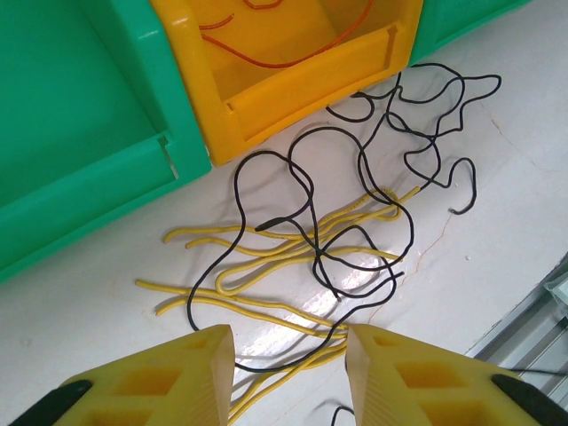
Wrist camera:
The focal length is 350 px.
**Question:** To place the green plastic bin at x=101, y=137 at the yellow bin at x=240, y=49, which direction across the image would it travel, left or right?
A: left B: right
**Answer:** B: right

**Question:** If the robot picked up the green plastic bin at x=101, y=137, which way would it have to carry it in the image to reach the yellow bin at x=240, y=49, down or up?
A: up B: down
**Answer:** A: up

